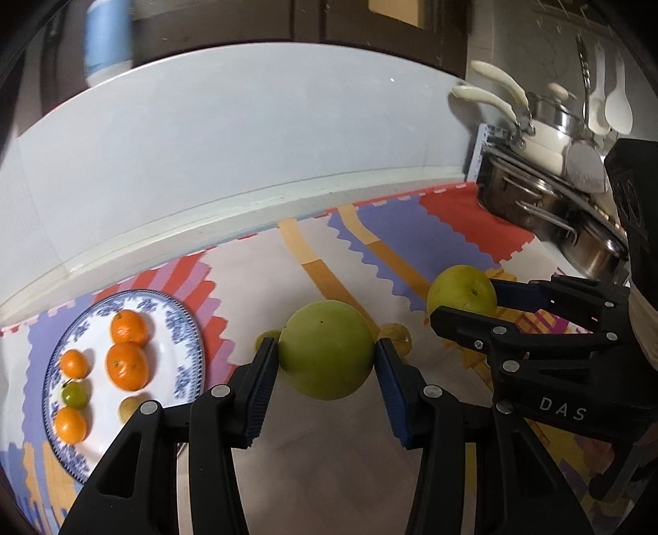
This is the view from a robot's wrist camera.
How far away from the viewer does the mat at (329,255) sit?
29.5 centimeters.
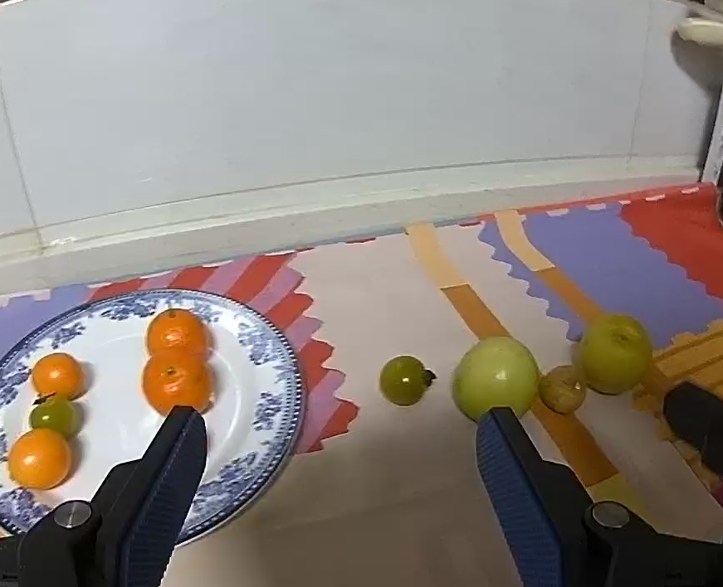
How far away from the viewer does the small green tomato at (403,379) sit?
28.3 centimeters.
